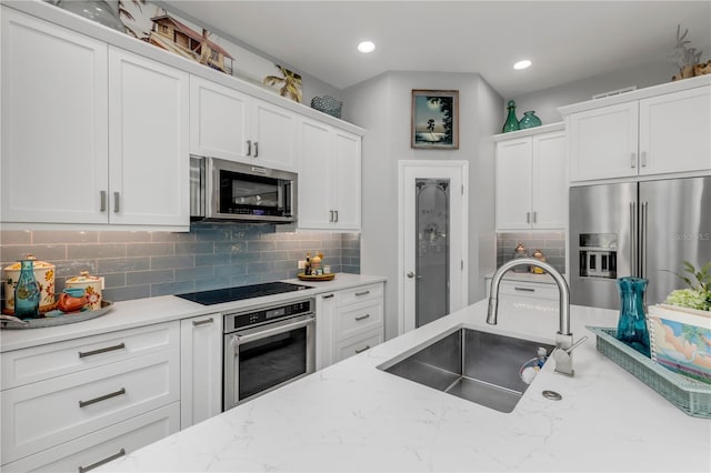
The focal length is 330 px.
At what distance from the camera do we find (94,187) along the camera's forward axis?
169cm

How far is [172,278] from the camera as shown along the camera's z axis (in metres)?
2.28

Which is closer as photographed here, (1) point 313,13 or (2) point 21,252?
(2) point 21,252

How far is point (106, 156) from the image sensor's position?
1.72m

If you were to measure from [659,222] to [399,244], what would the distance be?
1969 millimetres

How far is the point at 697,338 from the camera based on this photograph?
0.84 m

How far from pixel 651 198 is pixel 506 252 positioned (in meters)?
1.55

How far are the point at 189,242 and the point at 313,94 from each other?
6.38 feet

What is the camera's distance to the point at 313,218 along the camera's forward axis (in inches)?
115

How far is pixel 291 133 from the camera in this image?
106 inches

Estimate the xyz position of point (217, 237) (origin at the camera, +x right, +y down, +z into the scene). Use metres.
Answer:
(-1.07, 0.00, 2.55)

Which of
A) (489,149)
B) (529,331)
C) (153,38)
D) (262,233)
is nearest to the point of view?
(529,331)

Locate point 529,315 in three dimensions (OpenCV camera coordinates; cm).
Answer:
(89, 41, 169)

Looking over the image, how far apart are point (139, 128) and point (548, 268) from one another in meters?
2.09

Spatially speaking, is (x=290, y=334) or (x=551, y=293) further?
(x=551, y=293)

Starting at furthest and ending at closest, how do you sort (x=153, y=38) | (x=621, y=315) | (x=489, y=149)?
(x=489, y=149), (x=153, y=38), (x=621, y=315)

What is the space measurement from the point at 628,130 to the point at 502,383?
2.43 m

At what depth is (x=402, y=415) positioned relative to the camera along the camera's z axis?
2.57ft

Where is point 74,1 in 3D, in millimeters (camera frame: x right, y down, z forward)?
(-1447, -1212, 1709)

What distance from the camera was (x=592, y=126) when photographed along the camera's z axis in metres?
2.75

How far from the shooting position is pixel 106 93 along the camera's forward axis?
1710 mm

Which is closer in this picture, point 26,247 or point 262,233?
point 26,247

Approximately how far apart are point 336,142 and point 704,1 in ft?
9.11
